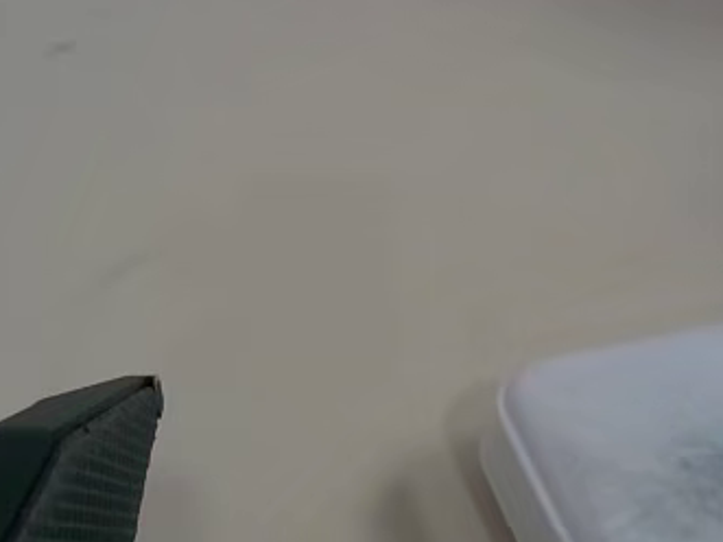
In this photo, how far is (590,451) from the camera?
149mm

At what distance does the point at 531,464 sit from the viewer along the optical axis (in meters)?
0.15

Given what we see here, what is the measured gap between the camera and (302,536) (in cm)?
16.5

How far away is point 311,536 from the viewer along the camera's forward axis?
6.51 inches

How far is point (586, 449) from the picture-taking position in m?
0.15

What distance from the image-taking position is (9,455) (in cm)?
7.2

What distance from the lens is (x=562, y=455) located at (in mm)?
150

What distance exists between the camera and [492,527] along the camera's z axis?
16.8 cm
